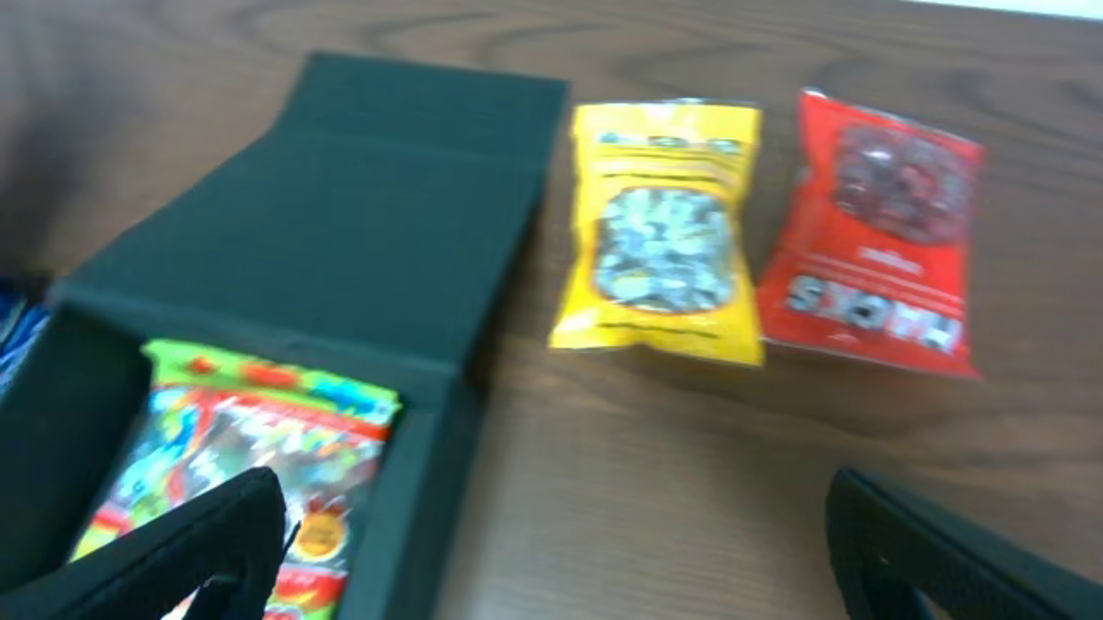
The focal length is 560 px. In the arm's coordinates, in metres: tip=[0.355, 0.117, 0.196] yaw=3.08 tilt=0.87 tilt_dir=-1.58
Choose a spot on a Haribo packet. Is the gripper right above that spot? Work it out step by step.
Haribo packet: at (660, 293)
Where the gripper would land: (572, 548)
Error right in the image ≈ 0.050 m
Error up in the image ≈ 0.129 m
Image right, in the arm's axes = (cos(yaw), sin(yaw)) = (cos(3.08), sin(3.08)) = (-0.998, 0.062)
Image up, in the arm's axes = (-sin(yaw), cos(yaw)) = (-0.062, -0.998)
Move = error right · image right + error up · image up = 0.050 · (-0.998, 0.062) + 0.129 · (-0.062, -0.998) = (-0.058, -0.126) m
Target = tip + move = (0.355, 0.117) + (-0.058, -0.126) = (0.297, -0.009) m
Distance to move = √((-0.058)² + (-0.126)²) = 0.139 m
Lined up (within 0.02 m)? 0.139 ≥ 0.02, so no
